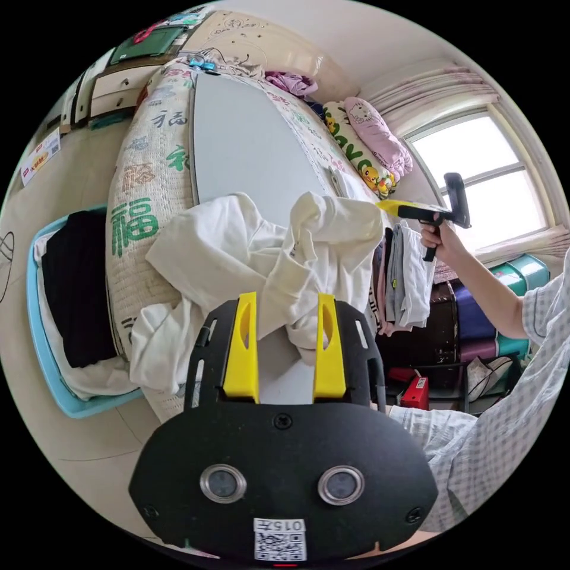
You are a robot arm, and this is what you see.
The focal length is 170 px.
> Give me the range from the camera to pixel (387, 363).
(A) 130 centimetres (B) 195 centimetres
(A) 130 centimetres
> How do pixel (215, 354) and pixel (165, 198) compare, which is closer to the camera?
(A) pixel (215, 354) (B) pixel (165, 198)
(A) pixel (215, 354)
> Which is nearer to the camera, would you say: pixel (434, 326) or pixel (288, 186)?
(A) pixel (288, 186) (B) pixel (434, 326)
(A) pixel (288, 186)
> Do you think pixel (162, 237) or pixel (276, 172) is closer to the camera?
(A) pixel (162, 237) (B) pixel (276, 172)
(A) pixel (162, 237)
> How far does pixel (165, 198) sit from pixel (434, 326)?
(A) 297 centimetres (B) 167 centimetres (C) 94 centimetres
(B) 167 centimetres
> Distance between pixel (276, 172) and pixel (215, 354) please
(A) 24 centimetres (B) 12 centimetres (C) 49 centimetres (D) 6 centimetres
(C) 49 centimetres
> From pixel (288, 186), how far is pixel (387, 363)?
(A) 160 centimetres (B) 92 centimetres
(A) 160 centimetres
